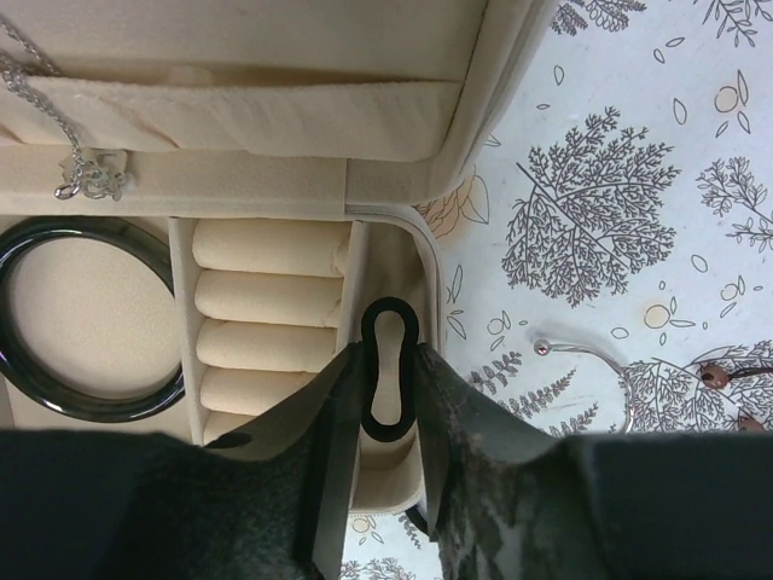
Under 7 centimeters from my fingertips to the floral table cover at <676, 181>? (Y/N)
N

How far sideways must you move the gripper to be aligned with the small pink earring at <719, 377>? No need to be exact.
Right 12 centimeters

